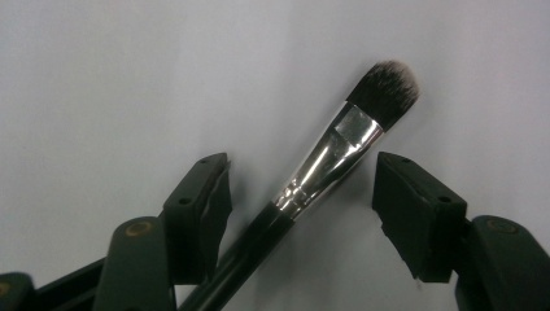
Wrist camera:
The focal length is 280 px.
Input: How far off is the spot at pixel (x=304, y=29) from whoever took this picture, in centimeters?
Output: 10.9
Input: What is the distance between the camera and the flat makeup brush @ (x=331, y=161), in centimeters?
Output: 9.8
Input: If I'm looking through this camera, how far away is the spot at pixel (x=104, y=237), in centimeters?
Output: 10.4
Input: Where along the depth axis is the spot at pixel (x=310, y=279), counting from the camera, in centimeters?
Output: 10.6
